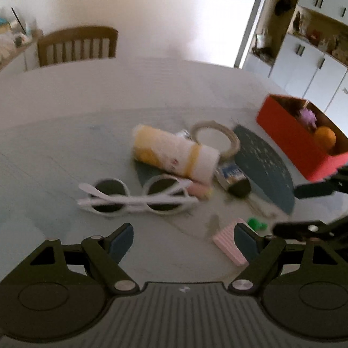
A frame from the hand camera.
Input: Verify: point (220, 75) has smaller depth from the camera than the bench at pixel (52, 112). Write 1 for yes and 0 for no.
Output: 0
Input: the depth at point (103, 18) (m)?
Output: 0.807 meters
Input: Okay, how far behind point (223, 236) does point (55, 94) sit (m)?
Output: 0.142 meters
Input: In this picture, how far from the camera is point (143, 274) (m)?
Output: 0.168 meters
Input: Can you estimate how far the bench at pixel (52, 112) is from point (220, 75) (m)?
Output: 0.447 meters
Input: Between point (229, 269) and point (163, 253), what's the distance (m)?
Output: 0.069 meters
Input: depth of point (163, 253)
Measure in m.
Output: 0.185 meters
